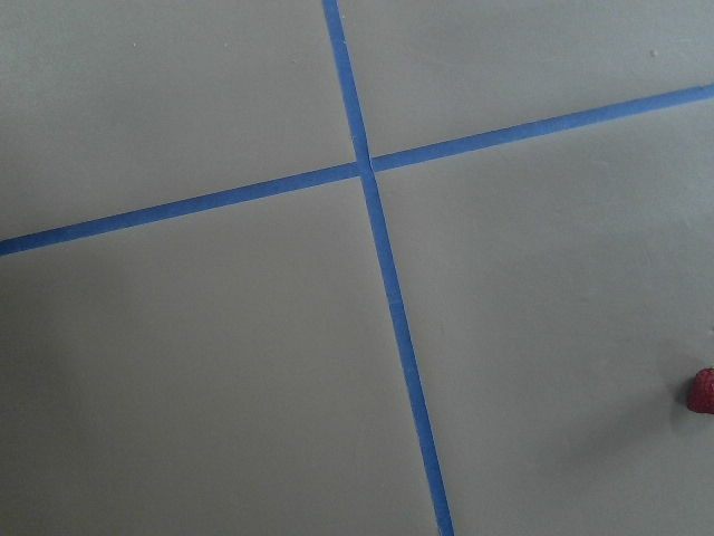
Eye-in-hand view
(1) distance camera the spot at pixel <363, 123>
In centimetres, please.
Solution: Somewhere near 34.9 centimetres.
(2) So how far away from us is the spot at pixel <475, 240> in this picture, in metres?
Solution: Roughly 0.350 metres.
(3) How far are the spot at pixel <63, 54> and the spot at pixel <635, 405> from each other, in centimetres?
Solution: About 45.3 centimetres, straight-line.
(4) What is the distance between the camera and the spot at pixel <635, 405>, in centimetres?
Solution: Around 35.2 centimetres.
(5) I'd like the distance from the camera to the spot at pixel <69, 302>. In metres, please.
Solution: Roughly 0.349 metres from the viewpoint.
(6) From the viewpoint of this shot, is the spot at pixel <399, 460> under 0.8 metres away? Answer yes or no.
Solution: yes
